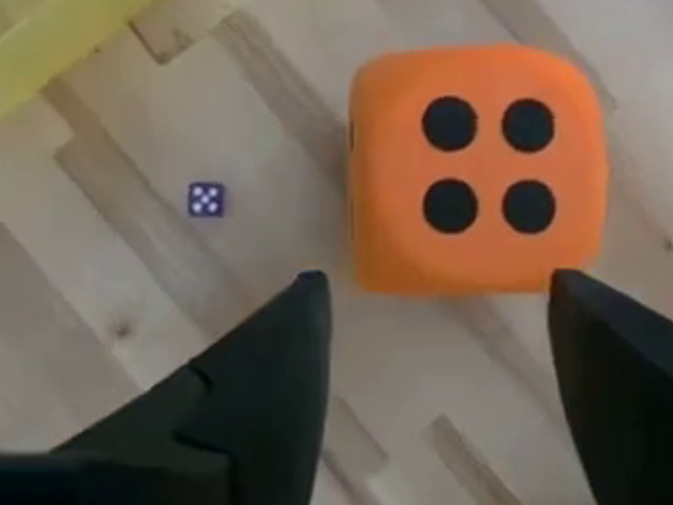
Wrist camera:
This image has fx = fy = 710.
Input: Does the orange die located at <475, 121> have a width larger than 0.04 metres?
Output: yes
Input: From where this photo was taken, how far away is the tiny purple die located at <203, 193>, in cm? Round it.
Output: 28 centimetres
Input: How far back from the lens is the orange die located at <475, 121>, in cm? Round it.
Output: 22 centimetres
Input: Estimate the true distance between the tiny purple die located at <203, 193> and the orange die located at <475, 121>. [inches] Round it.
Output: 5 inches
